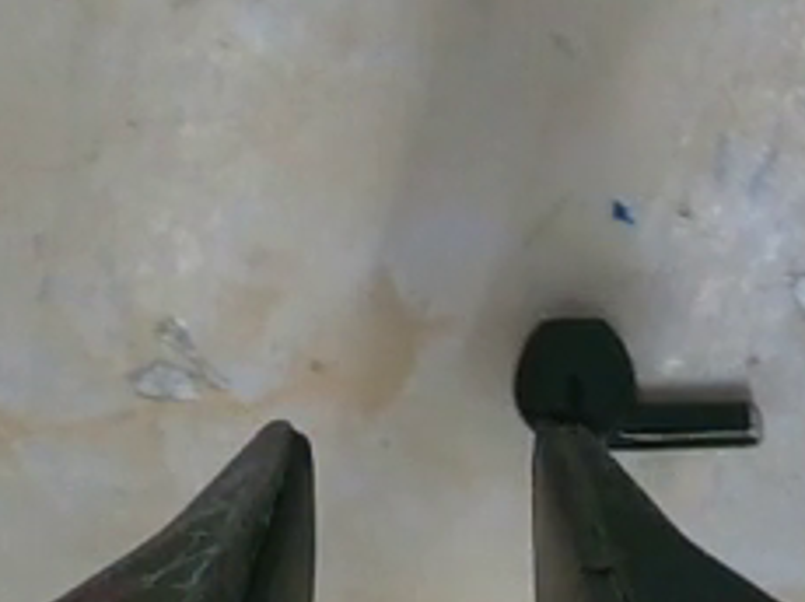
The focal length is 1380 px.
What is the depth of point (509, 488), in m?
0.18
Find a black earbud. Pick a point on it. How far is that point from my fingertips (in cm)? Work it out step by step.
Where the fingertips would meet: at (430, 446), depth ≈ 14.9 cm
Black earbud: at (579, 369), depth ≈ 17.5 cm
Forward = object depth − fingertip depth = 17.5 − 14.9 = 2.6 cm
Right of the fingertips ≈ 1.8 cm
Down from the fingertips ≈ -0.6 cm
Total distance = √(forward² + right² + down²) = √(2.6² + 1.8² + (-0.6)²) = 3.2 cm
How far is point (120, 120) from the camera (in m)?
0.17
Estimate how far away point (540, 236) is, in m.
0.17
